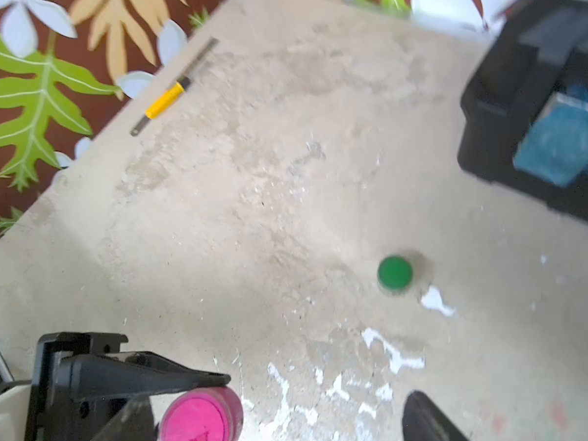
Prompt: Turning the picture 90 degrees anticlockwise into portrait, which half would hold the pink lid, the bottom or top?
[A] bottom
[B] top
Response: [A] bottom

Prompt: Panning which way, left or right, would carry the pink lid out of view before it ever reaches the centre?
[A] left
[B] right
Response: [B] right

